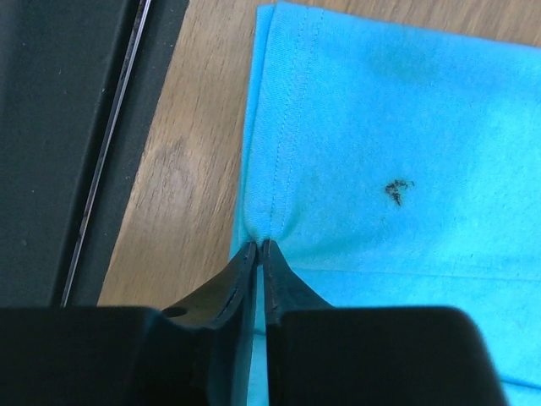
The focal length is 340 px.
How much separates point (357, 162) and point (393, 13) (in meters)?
0.06

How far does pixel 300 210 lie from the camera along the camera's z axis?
0.15 meters

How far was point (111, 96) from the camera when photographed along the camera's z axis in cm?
14.5

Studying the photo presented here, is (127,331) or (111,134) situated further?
(111,134)

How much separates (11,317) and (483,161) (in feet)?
0.53

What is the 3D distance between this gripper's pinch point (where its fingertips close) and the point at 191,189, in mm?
41

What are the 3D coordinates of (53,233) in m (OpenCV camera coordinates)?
(-0.106, 0.013, 0.160)

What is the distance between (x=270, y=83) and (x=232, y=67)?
0.059 ft

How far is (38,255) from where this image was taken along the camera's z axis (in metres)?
0.16

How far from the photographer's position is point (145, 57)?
0.14 meters

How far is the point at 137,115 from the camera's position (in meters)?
0.15

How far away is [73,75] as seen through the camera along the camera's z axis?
5.58 inches

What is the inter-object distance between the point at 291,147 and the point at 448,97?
0.07 metres

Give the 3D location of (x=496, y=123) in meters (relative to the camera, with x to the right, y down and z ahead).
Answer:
(0.094, -0.034, 0.138)

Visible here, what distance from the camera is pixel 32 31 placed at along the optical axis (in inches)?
5.40

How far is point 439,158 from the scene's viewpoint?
0.14m

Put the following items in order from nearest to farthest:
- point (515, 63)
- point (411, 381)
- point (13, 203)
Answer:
point (411, 381) < point (515, 63) < point (13, 203)

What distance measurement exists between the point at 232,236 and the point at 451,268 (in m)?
0.10

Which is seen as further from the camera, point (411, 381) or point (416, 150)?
point (416, 150)

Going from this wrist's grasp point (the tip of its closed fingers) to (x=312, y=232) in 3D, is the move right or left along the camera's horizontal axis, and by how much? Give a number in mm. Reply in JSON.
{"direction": "right", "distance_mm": 23}

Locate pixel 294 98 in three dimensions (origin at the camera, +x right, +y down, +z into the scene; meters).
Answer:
(0.009, -0.044, 0.138)

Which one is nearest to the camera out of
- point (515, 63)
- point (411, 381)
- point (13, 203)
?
point (411, 381)

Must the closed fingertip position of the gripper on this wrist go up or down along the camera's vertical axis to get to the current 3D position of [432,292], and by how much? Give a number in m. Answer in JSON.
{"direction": "down", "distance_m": 0.022}

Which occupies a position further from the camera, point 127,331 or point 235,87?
point 235,87

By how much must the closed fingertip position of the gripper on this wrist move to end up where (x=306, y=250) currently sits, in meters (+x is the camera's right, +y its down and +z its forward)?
(0.021, 0.001, 0.002)

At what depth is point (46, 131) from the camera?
0.15 metres

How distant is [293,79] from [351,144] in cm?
3.6
